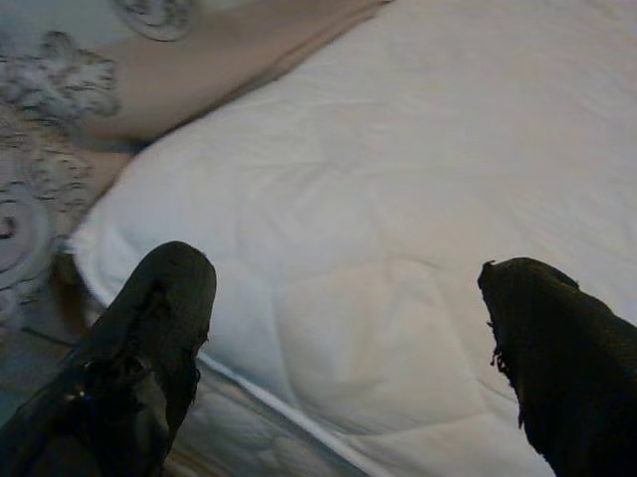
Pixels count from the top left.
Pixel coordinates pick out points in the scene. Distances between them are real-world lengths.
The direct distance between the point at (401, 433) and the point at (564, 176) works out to 324 mm.
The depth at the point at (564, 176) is 431 mm.
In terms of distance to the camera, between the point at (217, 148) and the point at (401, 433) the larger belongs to the point at (217, 148).
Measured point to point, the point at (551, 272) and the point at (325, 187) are 311 mm apart.
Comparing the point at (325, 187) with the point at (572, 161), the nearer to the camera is the point at (325, 187).
